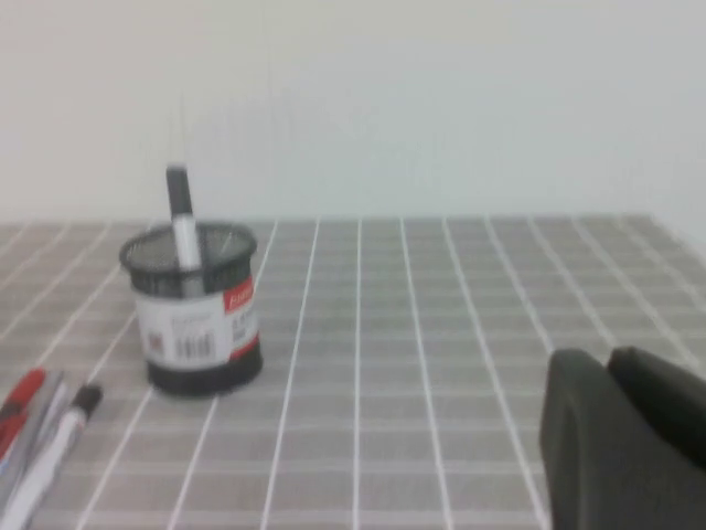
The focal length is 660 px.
> Checking: how far is the spot at pixel (250,494) from my camera right now (m)? Round it.
~0.37 meters
> need distance the spot at pixel (292,204) to the spot at pixel (250,494)
Give it in m. Round it.
~0.47 meters
> Say which is more distant from the camera: the spot at pixel (702,220) or the spot at pixel (124,284).
the spot at pixel (702,220)
> What's the distance between the spot at pixel (481,98) and the spot at pixel (124,284) (m)? Round it.
~0.43 meters
